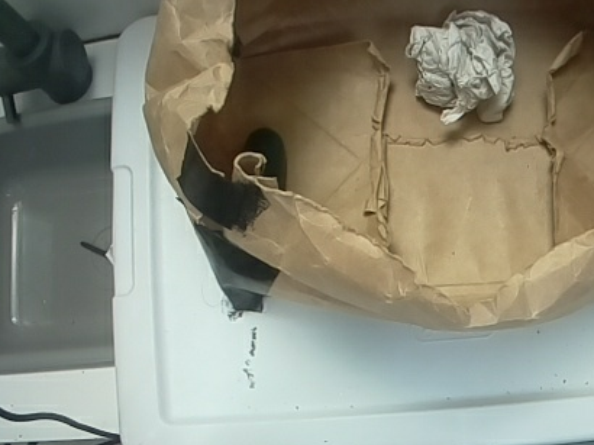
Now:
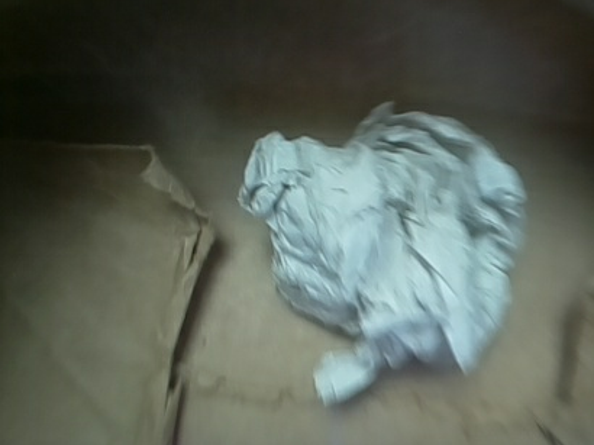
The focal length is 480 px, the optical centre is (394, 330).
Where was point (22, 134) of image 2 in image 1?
[300, 49]
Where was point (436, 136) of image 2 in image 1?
[476, 18]
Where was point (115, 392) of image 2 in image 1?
[358, 144]
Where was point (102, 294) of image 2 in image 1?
[347, 107]
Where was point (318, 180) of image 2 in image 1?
[435, 37]
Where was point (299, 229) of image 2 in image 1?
[431, 56]
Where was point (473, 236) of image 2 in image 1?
[495, 54]
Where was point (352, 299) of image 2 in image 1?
[453, 80]
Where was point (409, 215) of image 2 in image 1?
[470, 47]
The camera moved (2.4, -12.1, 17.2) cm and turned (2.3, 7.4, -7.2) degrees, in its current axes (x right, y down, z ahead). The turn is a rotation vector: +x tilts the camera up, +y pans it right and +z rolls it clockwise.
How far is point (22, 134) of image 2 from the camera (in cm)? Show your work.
In image 1: (300, 49)
Lens distortion: too large to triangulate
Estimated depth ≈ 11.8 cm
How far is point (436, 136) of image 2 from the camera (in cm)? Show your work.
In image 1: (476, 18)
Lens distortion: too large to triangulate
Estimated depth ≈ 10.8 cm
